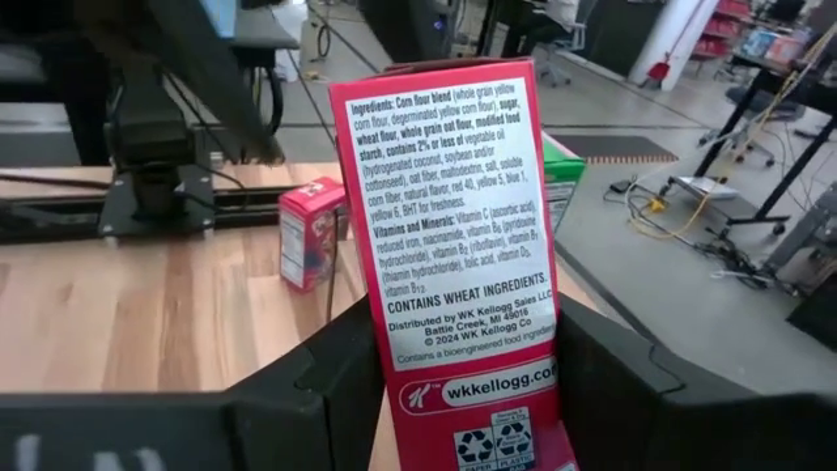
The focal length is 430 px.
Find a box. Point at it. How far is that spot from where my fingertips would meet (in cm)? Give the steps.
Where the fingertips would meet: pixel (465, 311), depth ≈ 10.9 cm
Box: pixel (491, 419), depth ≈ 9.4 cm
Forward = object depth - fingertip depth = 9.4 - 10.9 = -1.5 cm
Right of the fingertips ≈ 0.4 cm
Down from the fingertips ≈ 2.1 cm
Total distance = √(forward² + right² + down²) = √((-1.5)² + 0.4² + 2.1²) = 2.6 cm
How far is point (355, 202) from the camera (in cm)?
8.5
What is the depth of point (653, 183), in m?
2.945
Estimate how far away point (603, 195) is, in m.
2.673
